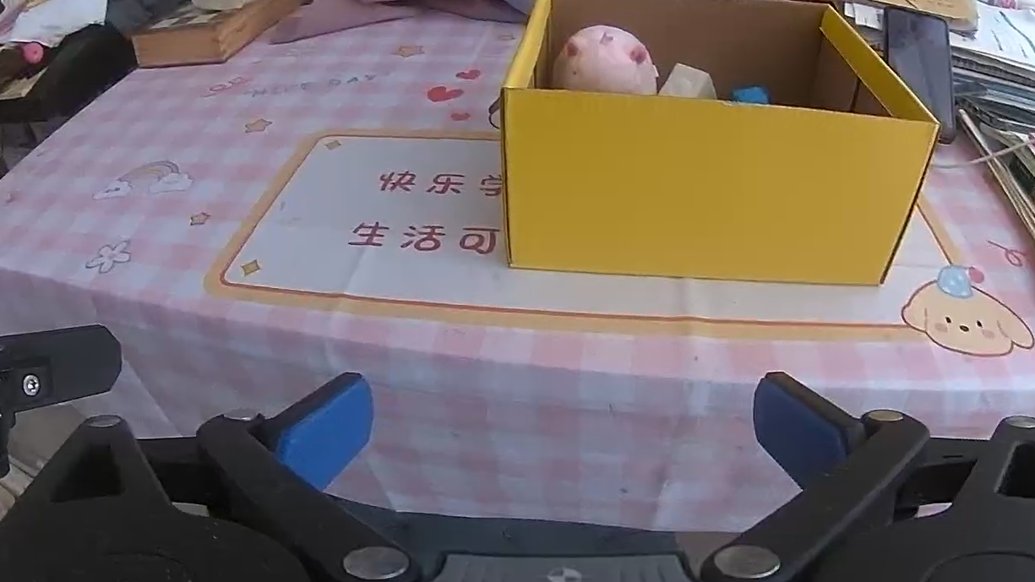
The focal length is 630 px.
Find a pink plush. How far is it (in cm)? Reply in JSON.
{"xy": [602, 57], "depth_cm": 41.0}
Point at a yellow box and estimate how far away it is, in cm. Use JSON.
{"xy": [803, 187], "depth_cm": 33.2}
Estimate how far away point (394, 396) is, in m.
0.352
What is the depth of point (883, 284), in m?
0.377
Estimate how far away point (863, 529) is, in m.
0.063
